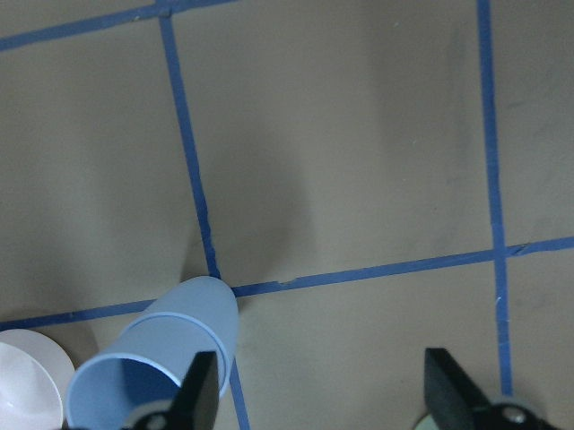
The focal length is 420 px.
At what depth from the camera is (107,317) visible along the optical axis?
0.380m

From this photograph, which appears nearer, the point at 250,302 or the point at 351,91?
the point at 351,91

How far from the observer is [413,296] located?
363mm

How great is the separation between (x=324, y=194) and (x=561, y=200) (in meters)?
0.194

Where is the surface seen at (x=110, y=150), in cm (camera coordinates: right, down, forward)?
(-14.8, -5.4, 34.7)

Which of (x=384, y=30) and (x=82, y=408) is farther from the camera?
(x=384, y=30)

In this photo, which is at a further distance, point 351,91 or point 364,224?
point 364,224

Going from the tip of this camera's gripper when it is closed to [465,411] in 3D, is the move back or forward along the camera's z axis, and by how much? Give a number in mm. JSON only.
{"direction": "back", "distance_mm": 46}

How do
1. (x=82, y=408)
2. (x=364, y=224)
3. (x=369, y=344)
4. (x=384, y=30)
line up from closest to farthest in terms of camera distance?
1. (x=82, y=408)
2. (x=384, y=30)
3. (x=364, y=224)
4. (x=369, y=344)

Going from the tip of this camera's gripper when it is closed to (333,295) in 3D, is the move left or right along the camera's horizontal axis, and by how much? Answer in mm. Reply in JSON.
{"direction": "right", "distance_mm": 27}

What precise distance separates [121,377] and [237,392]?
0.464 feet

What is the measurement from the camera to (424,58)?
1.054ft

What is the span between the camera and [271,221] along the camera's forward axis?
35.4 cm

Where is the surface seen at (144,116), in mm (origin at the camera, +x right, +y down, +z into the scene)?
(-117, -81, 340)

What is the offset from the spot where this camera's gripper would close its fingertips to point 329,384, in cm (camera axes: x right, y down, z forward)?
(2.6, 9.9, 22.4)

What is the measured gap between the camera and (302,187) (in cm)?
34.7

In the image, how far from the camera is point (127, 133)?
13.54 inches

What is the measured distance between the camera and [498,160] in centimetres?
33.5

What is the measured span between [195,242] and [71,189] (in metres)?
0.114

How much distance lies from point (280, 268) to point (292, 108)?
0.135m

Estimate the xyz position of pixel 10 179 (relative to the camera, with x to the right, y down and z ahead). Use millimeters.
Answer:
(-239, -30, 357)

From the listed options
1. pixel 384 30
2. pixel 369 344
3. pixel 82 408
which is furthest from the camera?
pixel 369 344

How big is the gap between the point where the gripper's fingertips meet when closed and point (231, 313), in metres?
0.173

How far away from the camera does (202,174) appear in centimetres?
34.8

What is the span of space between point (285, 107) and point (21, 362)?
0.340 m

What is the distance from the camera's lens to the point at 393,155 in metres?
0.338

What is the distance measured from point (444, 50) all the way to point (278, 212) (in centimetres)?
18.1
